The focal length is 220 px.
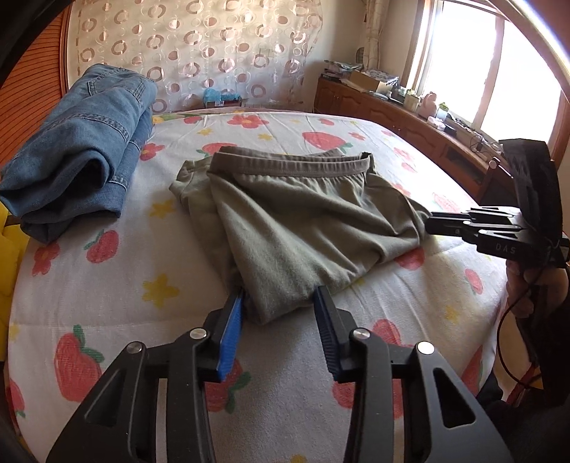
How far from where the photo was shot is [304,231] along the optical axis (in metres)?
0.141

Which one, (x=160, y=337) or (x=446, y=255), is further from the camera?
(x=446, y=255)

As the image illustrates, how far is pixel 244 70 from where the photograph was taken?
4.704 ft

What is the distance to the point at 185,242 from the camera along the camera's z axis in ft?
0.464

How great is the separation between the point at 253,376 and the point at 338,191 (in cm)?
14.1

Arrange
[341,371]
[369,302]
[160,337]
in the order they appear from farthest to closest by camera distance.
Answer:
[369,302] > [160,337] > [341,371]

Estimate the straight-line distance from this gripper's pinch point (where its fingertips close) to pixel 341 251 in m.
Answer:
0.050

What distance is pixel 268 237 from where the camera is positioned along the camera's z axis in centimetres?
12.5

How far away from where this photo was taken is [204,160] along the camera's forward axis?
0.177 meters

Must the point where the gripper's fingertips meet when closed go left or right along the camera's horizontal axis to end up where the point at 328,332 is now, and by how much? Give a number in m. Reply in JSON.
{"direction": "right", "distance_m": 0.020}

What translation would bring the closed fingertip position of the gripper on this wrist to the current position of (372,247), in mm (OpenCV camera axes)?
(65, -30, 14)

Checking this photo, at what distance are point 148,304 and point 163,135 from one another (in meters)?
0.254

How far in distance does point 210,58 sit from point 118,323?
6.400ft

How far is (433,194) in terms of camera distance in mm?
257

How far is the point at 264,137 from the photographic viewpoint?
273 millimetres

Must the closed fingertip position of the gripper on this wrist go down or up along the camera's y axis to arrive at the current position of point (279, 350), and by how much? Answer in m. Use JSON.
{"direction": "down", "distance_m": 0.022}

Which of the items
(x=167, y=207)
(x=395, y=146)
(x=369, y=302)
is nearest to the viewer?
(x=369, y=302)

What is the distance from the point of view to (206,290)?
0.396 ft

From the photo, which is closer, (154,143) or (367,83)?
(154,143)

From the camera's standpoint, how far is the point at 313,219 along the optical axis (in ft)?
0.485

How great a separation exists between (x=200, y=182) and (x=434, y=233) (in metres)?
0.216

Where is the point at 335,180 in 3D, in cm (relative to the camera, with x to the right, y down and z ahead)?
(4.5, -4.8, 16.9)

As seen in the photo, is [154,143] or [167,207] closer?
[167,207]

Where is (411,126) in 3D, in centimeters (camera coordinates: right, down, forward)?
(83.7, -72.0, 108.5)

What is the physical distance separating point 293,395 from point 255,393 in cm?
1.8

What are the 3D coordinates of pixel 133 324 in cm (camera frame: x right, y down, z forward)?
(-8.2, 4.7, 9.7)

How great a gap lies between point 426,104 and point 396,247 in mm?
1659
